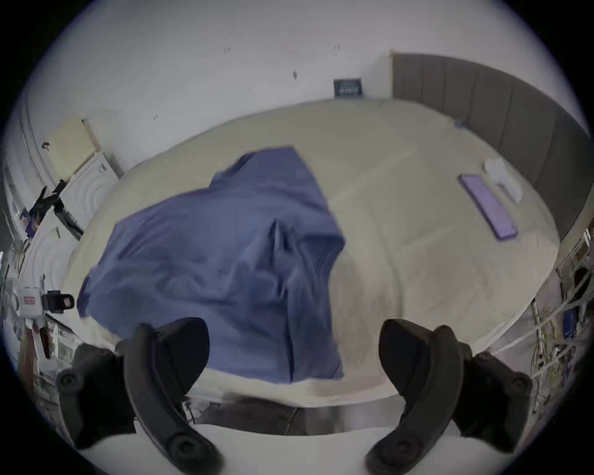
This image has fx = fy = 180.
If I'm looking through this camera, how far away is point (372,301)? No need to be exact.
About 0.18 metres.
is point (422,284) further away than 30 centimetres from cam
No.
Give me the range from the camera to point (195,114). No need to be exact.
About 0.83 metres.
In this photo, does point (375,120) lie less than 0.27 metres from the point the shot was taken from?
No.
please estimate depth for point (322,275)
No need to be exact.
About 0.22 metres.
